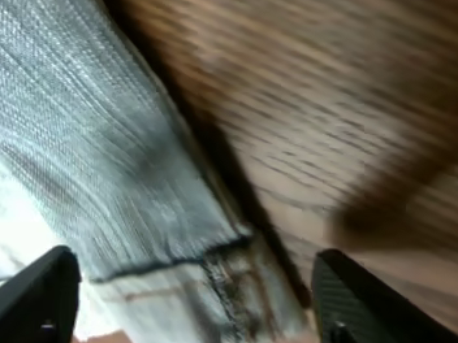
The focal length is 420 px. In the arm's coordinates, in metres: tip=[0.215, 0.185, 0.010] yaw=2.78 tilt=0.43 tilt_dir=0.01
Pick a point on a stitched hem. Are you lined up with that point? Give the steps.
Stitched hem: at (171, 255)
Going straight down, the gripper lands at: (214, 229)
Offset right in the picture ≈ -0.012 m
Offset up in the picture ≈ -0.012 m
Picture right, in the arm's axes = (cos(yaw), sin(yaw)) = (cos(2.78), sin(2.78)) = (-0.935, 0.354)
Picture up, in the arm's axes = (-sin(yaw), cos(yaw)) = (-0.354, -0.935)
Move = offset right × picture right + offset up × picture up = -0.012 × (-0.935, 0.354) + (-0.012) × (-0.354, -0.935) = (0.015, 0.007) m
Goal = tip + move = (0.215, 0.185) + (0.015, 0.007) = (0.230, 0.192) m
Length of the move = √(0.015² + 0.007²) = 0.017 m
Lined up (within 0.02 m)? 0.017 < 0.02, so yes
